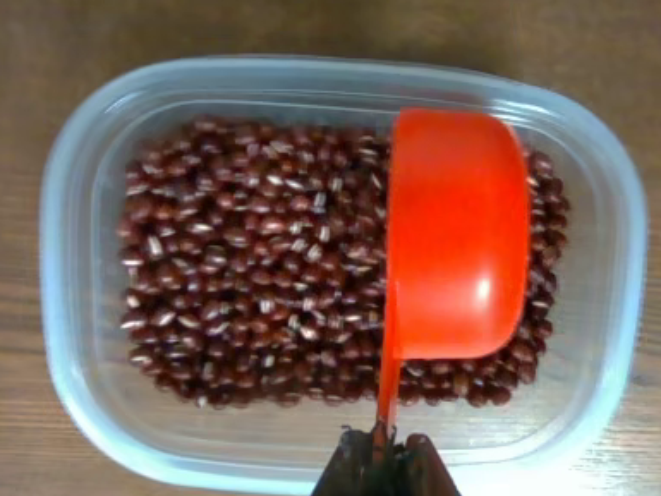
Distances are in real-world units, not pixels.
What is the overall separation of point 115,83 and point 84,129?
0.046 ft

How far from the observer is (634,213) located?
0.145 m

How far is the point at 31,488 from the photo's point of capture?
24.2cm

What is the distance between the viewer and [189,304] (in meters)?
0.177

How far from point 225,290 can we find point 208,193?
3.1 cm

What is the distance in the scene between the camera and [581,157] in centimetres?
14.8

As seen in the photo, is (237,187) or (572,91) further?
(572,91)

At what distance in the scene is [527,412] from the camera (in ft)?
0.745

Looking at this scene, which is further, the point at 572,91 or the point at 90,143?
the point at 572,91

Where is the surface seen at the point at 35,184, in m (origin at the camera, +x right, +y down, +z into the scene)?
(-0.112, -0.024, 0.226)

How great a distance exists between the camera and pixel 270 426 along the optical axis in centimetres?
23.4

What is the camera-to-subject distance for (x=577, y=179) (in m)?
0.158

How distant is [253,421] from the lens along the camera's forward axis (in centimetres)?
23.3

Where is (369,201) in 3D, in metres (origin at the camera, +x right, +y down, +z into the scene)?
(0.013, -0.014, 0.171)

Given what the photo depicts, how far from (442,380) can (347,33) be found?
0.133 metres

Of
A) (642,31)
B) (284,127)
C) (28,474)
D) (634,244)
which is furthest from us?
(28,474)

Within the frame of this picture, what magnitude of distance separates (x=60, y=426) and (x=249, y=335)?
4.32 inches

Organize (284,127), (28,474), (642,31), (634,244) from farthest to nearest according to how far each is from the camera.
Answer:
1. (28,474)
2. (642,31)
3. (284,127)
4. (634,244)

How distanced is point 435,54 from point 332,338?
116mm

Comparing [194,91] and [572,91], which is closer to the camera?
[194,91]

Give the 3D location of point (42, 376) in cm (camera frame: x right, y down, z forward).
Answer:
(-11.4, 5.2, 23.5)

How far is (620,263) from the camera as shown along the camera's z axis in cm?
14.7
